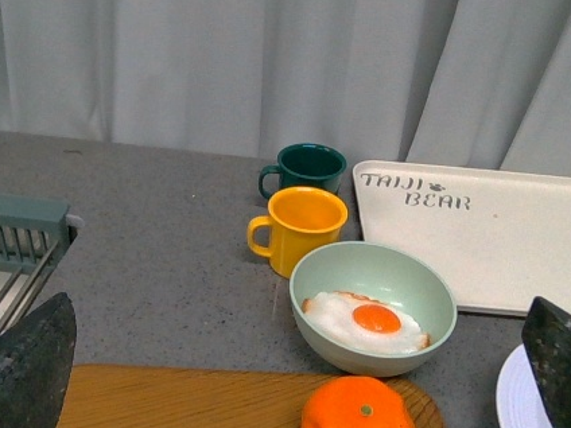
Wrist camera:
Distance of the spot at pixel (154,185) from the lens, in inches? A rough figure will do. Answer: About 26 inches from the camera.
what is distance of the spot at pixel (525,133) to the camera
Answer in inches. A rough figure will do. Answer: It's about 27 inches away.
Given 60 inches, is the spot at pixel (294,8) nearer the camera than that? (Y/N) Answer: Y.
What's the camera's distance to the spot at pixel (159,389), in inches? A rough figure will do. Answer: 15 inches or so.
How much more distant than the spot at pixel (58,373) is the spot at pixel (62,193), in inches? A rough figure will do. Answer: by 21 inches
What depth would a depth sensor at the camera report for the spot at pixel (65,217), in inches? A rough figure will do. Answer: It's about 23 inches away.
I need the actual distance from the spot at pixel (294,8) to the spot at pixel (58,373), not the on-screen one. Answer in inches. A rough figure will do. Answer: Just about 24 inches.
